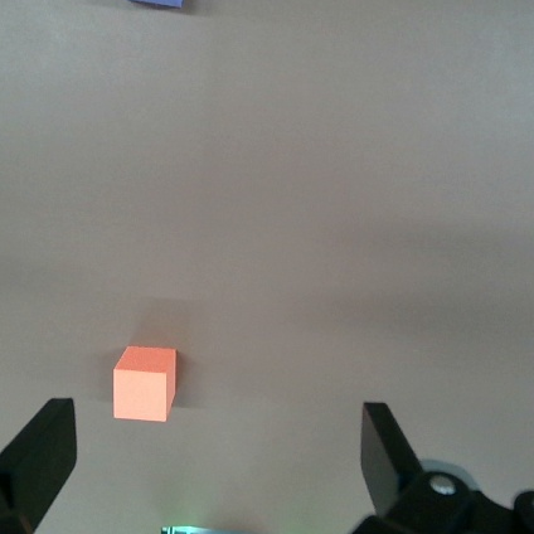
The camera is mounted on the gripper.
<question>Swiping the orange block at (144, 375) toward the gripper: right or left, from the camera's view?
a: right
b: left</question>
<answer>a</answer>
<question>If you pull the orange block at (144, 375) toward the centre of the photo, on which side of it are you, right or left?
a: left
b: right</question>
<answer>b</answer>
